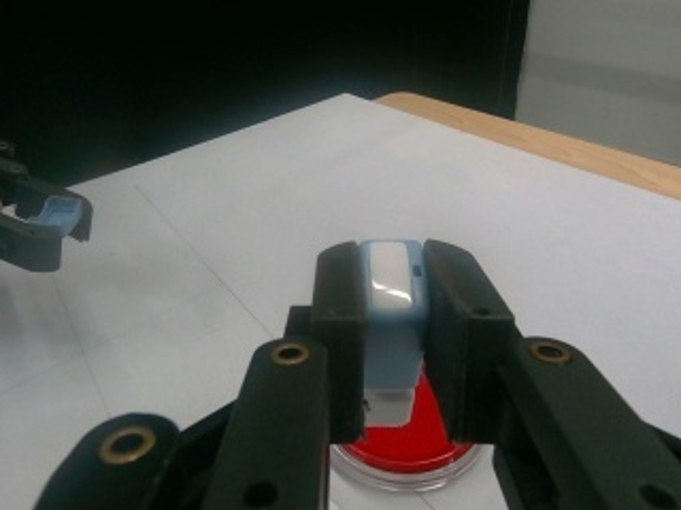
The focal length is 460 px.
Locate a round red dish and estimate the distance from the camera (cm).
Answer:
(409, 453), 19.1 cm

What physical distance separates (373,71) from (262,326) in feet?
2.615

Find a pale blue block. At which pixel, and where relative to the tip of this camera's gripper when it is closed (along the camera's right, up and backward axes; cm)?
(388, 319), offset (-0.3, -0.5, 3.3)

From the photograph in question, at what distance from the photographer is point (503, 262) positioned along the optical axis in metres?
0.302

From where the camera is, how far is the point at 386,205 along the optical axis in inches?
14.79

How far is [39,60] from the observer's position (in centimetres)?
49.1

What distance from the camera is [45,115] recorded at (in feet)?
1.636

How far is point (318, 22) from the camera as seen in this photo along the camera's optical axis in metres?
0.792

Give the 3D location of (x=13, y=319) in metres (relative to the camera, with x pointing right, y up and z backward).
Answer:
(-0.216, -0.043, -0.308)

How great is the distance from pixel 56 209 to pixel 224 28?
1.628 feet

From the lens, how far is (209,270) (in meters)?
0.329

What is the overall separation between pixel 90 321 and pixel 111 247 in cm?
8.7

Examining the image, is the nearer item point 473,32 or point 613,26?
point 473,32

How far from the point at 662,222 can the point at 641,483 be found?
34.2cm

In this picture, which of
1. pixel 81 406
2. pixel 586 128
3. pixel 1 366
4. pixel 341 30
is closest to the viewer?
pixel 81 406

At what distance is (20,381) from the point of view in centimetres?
26.4

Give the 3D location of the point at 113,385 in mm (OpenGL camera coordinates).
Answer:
(-124, -72, -255)

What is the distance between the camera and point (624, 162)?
433 mm

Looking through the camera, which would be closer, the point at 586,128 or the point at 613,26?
the point at 613,26
